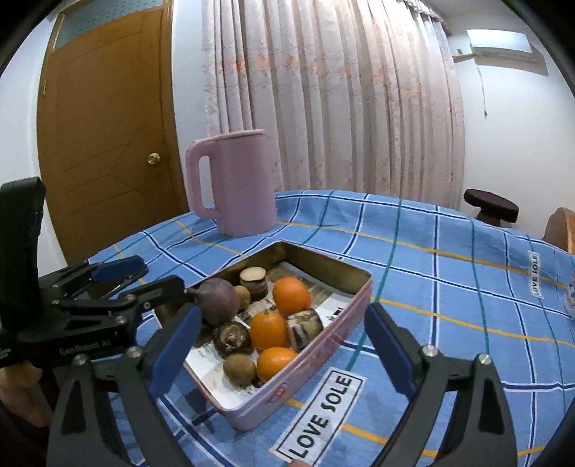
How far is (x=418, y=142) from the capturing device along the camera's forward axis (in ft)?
4.416

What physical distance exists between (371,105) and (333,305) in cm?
138.2

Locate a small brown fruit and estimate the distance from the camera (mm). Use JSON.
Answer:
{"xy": [240, 369], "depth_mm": 160}

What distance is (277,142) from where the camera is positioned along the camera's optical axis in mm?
1004

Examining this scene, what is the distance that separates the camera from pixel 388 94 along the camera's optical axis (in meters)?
1.091

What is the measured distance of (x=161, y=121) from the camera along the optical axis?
0.837 m

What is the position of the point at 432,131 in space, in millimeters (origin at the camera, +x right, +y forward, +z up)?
(1361, 1420, 1024)

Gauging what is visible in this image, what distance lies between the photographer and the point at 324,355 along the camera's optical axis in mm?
173

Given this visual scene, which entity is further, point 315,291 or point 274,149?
point 274,149

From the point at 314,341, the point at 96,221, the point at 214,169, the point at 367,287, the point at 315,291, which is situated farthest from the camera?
the point at 96,221

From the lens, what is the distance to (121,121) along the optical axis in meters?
0.710

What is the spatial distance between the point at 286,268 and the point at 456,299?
250 millimetres

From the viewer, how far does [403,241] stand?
352 millimetres

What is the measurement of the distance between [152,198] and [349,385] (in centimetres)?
112.2

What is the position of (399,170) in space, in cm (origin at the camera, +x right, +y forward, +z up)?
(83.3, 132.3, 53.4)

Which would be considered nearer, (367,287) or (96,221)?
(367,287)

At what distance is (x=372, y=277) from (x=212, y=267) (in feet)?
0.802

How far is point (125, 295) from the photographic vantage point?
0.116m
